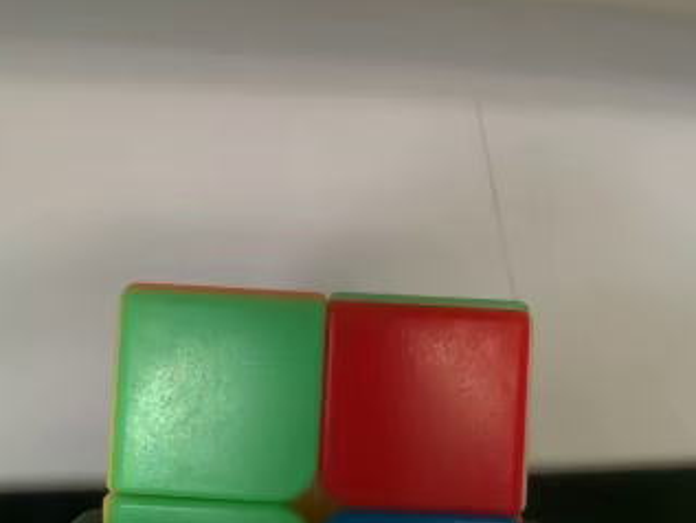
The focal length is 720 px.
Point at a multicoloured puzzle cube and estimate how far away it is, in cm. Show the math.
Location: (310, 403)
Edges: (111, 490), (521, 508)
Size in the image = sqrt((521 - 111)^2 + (508 - 490)^2) = 410 px
Physical size: about 4.8 cm
Depth = focal length * physical size / size in the image = 720 * 4.8 / 410 = 8.4 cm
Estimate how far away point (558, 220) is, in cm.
26.6
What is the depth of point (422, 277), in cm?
24.4
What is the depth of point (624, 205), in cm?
27.5
